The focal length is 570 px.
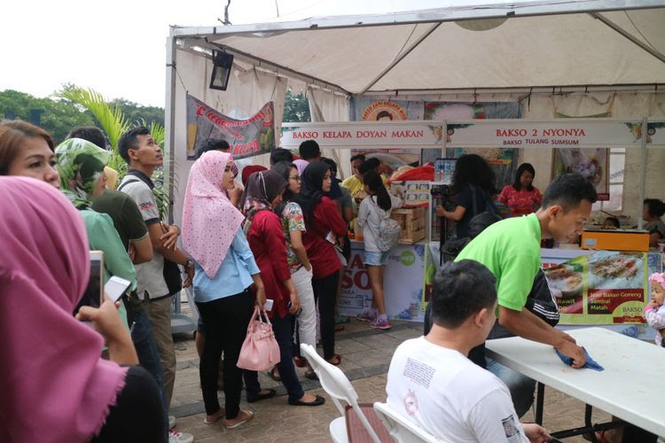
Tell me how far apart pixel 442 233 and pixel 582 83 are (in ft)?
17.4

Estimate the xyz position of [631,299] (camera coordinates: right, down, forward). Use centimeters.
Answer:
(288, 75, 551)

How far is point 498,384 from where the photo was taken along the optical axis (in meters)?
1.71

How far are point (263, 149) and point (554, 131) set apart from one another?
3.05 meters

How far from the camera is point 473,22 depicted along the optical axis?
5.47 metres

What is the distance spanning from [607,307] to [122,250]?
16.0 feet

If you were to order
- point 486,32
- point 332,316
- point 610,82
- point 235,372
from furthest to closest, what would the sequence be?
point 610,82 > point 486,32 > point 332,316 > point 235,372

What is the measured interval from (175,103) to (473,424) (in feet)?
12.9

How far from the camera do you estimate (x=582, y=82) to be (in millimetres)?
9273

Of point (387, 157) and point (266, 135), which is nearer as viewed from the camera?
point (266, 135)

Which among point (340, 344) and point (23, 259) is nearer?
point (23, 259)

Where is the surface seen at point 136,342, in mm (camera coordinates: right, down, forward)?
(-869, 538, 2547)

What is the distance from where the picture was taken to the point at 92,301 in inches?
54.7

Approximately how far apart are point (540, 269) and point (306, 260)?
6.44ft

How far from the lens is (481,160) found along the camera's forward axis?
16.8 ft

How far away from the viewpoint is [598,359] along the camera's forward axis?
2566 mm

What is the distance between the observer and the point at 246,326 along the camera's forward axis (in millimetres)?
3605

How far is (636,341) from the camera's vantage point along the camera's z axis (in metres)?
2.85

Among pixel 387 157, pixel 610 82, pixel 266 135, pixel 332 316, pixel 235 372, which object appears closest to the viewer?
pixel 235 372

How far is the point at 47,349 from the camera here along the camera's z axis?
0.89 meters

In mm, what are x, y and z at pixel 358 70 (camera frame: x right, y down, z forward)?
(397, -2293, 8688)

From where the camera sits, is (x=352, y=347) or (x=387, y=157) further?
(x=387, y=157)

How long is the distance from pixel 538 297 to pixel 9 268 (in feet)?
7.62
